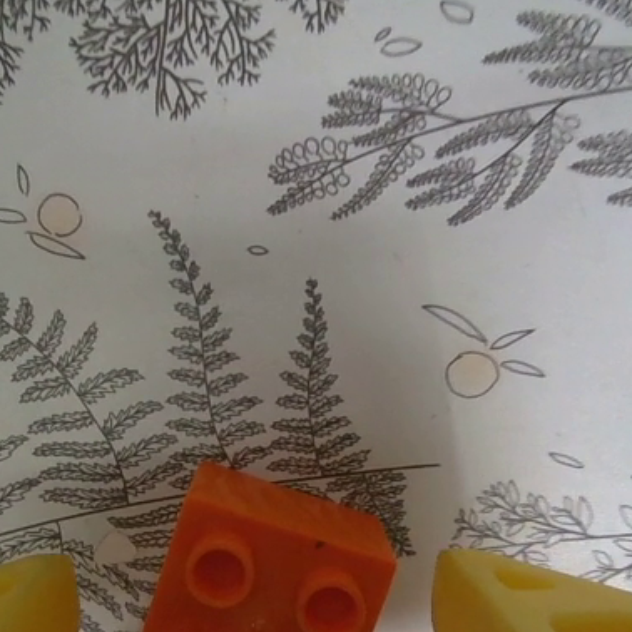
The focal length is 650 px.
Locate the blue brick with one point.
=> not visible
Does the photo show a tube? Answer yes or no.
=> no
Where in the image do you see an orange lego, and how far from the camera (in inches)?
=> 254,611, 4 in
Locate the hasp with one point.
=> hasp not found
